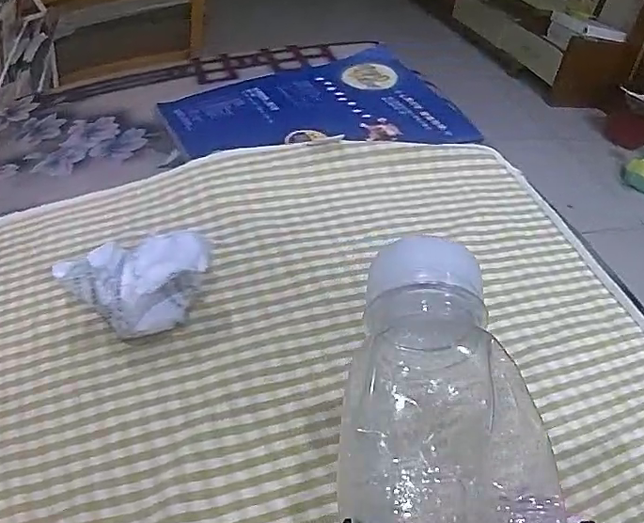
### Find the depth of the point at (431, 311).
13.7cm

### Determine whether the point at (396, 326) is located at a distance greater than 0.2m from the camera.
no

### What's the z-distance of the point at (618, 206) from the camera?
187.0cm

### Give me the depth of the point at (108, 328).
33.1cm

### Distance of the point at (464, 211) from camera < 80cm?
yes

